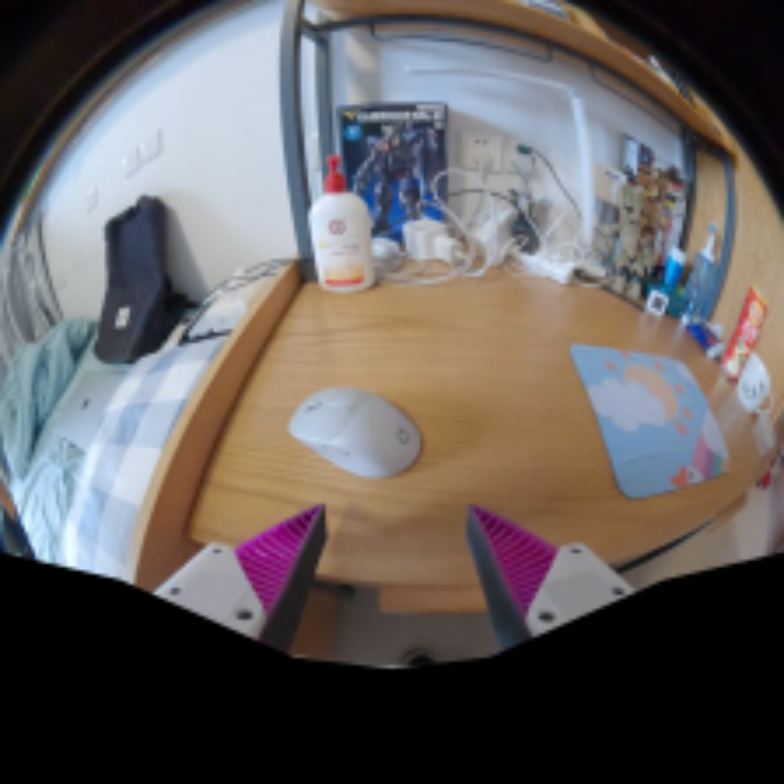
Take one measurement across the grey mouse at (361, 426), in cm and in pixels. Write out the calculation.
Actual size ~ 6.1 cm
Endpoints: (337, 462), (380, 398)
Size in the image = sqrt((380 - 337)**2 + (462 - 398)**2) = 77 px
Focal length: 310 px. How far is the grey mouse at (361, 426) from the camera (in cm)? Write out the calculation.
Distance = focal length * actual size / size in the image = 310 * 6.1 / 77 = 24.6 cm
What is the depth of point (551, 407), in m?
0.28
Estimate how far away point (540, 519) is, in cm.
20.2
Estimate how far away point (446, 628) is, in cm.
75.0
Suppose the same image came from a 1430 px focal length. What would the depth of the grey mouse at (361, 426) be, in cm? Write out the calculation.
Distance = focal length * actual size / size in the image = 1430 * 6.1 / 77 = 113.3 cm
